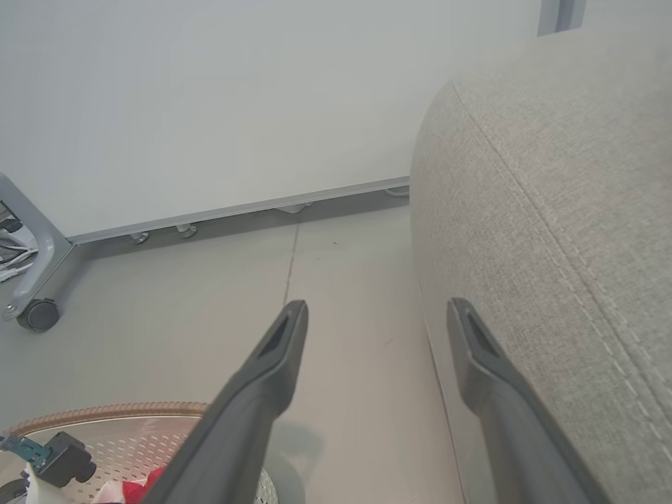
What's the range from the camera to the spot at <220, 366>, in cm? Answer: About 54.0 cm.
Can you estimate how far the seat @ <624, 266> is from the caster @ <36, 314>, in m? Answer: About 0.881 m.
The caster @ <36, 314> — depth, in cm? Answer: About 68.0 cm.
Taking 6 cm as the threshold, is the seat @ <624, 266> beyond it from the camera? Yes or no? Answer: Yes.
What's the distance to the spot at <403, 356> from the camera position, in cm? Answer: About 48.2 cm.
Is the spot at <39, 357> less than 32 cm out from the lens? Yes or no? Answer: No.
